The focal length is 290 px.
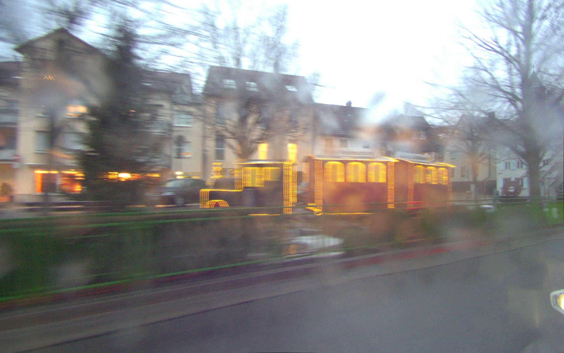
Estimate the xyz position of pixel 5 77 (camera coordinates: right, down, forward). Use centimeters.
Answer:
(-578, -201, 599)

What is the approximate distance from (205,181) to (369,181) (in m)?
17.6

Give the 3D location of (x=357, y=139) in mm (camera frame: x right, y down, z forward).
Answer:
(7608, -3861, 29862)

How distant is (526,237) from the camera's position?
7.63 m

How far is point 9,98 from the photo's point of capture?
78.9 feet

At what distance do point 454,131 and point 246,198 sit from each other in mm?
8001

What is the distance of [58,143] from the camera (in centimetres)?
635

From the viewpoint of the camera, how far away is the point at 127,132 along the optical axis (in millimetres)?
11274

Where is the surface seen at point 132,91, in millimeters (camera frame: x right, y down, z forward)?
(-2710, -1496, 5177)

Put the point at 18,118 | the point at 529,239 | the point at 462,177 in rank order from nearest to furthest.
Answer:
1. the point at 529,239
2. the point at 18,118
3. the point at 462,177

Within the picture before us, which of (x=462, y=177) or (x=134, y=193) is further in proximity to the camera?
(x=462, y=177)

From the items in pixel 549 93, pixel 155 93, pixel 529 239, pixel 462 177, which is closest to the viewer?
pixel 155 93

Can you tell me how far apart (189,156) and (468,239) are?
23.7 meters

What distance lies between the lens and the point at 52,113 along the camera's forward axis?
6.18 m

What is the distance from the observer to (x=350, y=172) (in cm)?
1047

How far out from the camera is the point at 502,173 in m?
38.5

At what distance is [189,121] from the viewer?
2668cm

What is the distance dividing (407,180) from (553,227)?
453 cm

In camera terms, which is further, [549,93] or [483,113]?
[483,113]

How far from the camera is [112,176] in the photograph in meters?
11.6

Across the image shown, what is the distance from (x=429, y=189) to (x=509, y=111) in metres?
4.32

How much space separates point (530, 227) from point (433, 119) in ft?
19.6

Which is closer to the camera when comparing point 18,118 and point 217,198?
point 217,198
